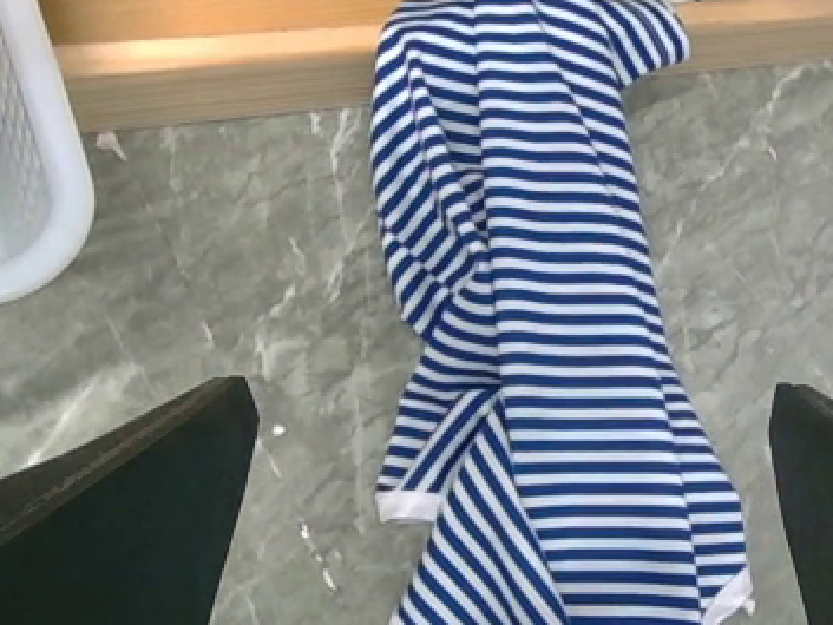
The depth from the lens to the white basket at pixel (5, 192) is 39.5 centimetres.
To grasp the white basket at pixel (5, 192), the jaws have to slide left.
